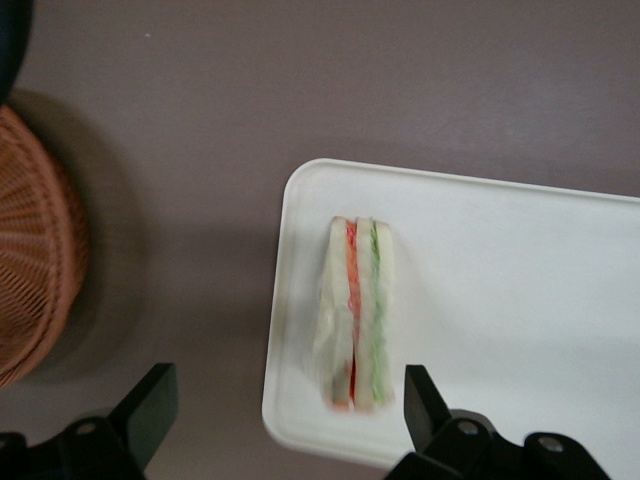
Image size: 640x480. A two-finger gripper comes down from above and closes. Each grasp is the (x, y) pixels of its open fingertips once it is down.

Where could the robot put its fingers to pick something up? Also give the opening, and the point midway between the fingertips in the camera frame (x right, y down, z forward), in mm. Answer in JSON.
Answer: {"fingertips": [[308, 347], [406, 342]], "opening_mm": 77, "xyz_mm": [26, 77, 301]}

